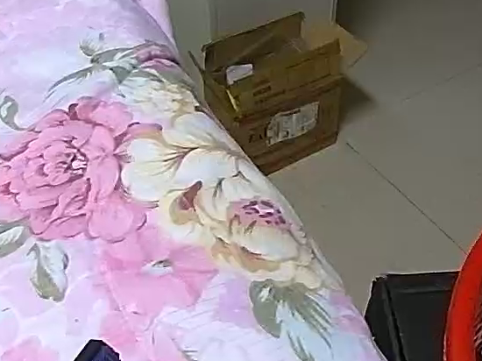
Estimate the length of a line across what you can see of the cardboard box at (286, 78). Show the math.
True span ≈ 29.1 cm
Opposite edges: (268, 24), (312, 151)
Apparent span = √((312 − 268)² + (151 − 24)²) = 134 px
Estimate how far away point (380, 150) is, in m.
1.226
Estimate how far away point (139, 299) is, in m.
0.169
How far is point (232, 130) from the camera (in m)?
1.031
